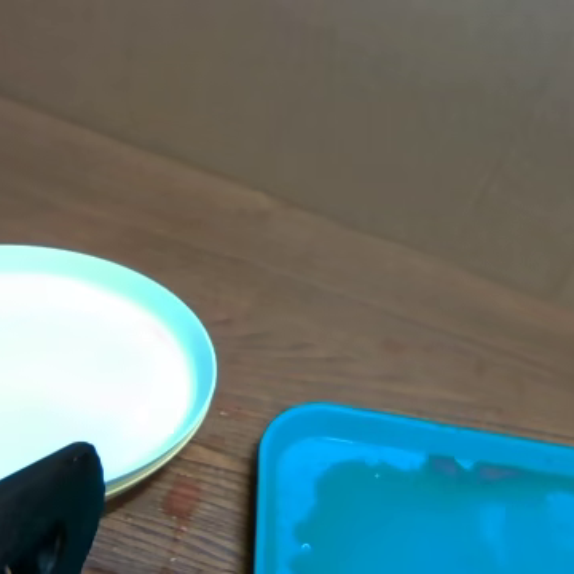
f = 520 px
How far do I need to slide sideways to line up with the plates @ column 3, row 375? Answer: Roughly 185 mm to the left for the plates @ column 3, row 375.
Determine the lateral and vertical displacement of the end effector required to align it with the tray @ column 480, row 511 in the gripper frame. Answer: Go 79 mm to the right and 196 mm down.
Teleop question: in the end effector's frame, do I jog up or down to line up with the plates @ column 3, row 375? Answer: In the gripper's own frame, pointing straight at the plates @ column 3, row 375 requires the gripper to move down.
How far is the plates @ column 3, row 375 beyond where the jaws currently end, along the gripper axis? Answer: Looks like 151 mm.
